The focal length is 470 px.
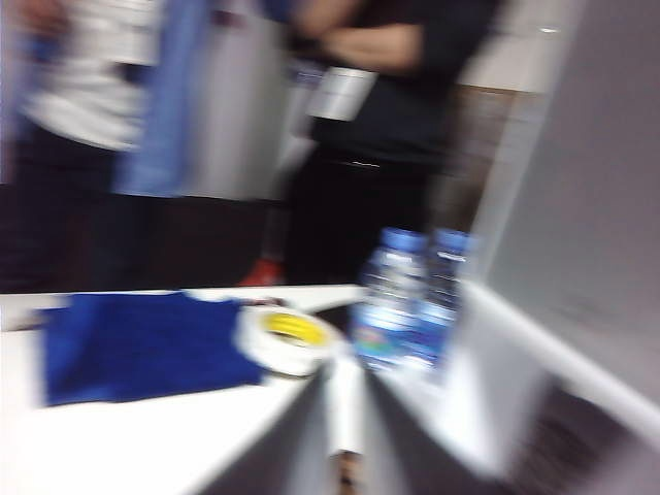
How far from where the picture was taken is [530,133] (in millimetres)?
204

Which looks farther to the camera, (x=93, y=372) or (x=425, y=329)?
(x=425, y=329)

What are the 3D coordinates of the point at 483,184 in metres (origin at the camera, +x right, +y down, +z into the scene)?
(0.532, -0.225, 1.697)

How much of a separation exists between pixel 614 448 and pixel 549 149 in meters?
0.12

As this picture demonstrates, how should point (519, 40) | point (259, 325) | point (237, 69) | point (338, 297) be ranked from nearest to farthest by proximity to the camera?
1. point (259, 325)
2. point (338, 297)
3. point (519, 40)
4. point (237, 69)

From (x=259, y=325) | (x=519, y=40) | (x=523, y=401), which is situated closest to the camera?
(x=523, y=401)

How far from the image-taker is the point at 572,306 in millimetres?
182

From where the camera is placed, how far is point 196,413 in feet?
1.41

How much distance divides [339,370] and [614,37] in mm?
425

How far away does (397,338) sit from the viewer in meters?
0.54

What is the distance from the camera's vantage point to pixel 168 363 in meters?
0.46

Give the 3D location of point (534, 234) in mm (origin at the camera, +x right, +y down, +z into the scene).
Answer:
(84, -5, 199)

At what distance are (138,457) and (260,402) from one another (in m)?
0.12

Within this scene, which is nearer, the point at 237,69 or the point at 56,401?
the point at 56,401

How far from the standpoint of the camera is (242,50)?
2.52 m

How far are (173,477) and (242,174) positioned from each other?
2.59m

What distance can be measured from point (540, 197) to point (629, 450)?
104mm

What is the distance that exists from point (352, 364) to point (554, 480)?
0.35m

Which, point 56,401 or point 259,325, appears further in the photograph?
point 259,325

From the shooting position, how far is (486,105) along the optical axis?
1.56 meters

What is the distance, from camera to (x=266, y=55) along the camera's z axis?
2.56 meters

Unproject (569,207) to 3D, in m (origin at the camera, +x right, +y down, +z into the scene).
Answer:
(0.092, -0.015, 0.185)

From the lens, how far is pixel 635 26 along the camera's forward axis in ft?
0.54
